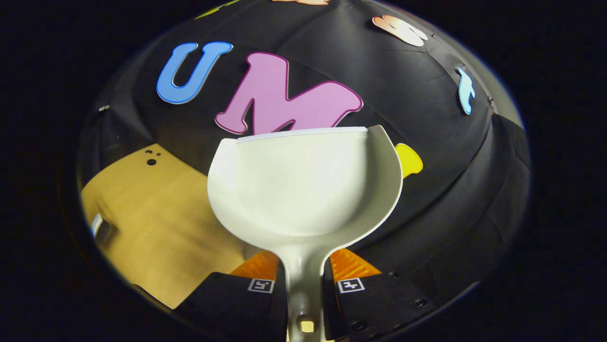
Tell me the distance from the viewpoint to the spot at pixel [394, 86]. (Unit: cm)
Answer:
about 27.4 centimetres
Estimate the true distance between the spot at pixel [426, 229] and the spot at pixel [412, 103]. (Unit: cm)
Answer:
about 54.1 centimetres
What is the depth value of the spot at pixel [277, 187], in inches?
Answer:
about 6.5 inches
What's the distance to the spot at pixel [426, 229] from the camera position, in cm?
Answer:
about 43.7 centimetres
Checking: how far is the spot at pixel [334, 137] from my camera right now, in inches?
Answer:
about 6.8 inches
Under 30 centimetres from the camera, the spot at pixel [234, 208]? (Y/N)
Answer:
Y
